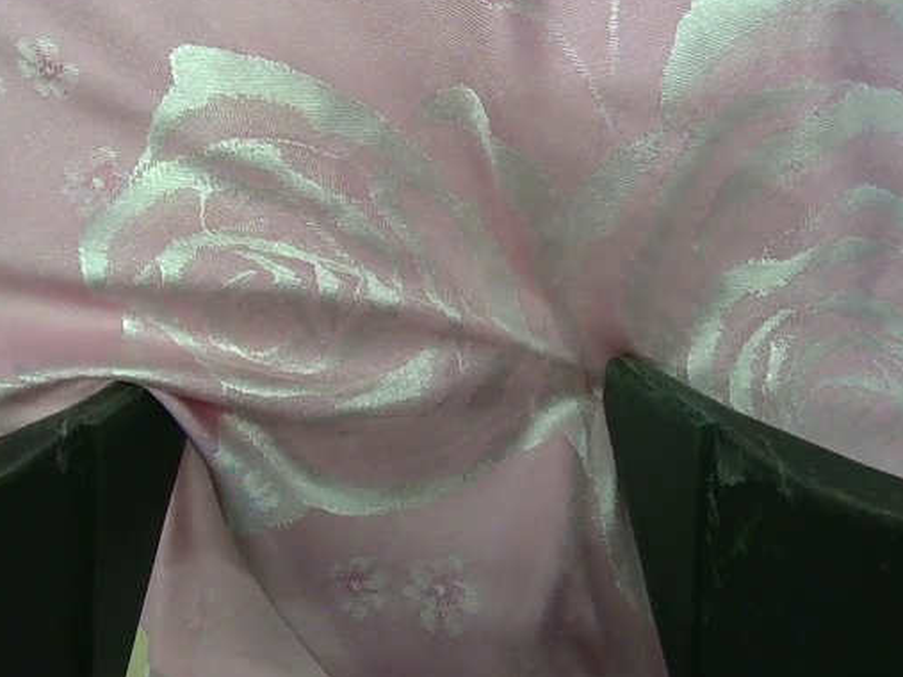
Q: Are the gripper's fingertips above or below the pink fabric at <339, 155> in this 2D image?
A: below
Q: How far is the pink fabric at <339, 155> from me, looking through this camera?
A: 5.4 inches
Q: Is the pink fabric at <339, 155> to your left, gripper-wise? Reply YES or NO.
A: YES
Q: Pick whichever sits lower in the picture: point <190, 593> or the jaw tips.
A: point <190, 593>
